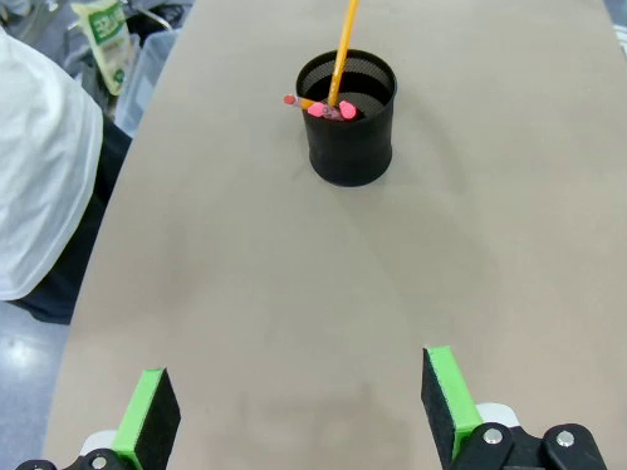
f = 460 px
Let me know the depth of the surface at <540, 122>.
0.442 meters

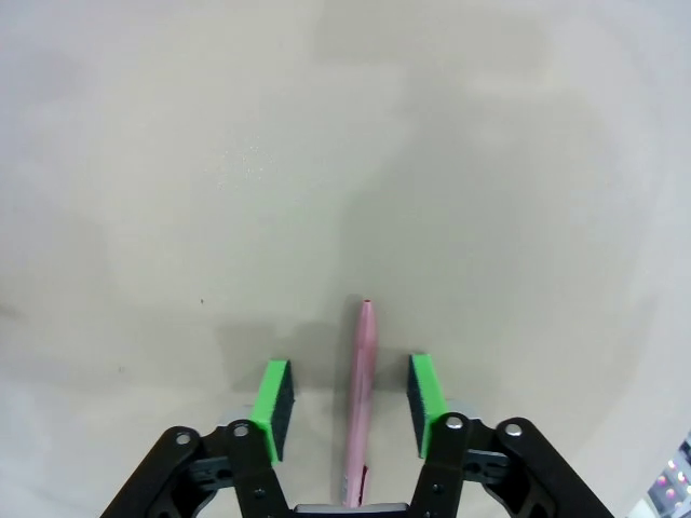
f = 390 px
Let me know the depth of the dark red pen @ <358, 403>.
0.162 meters

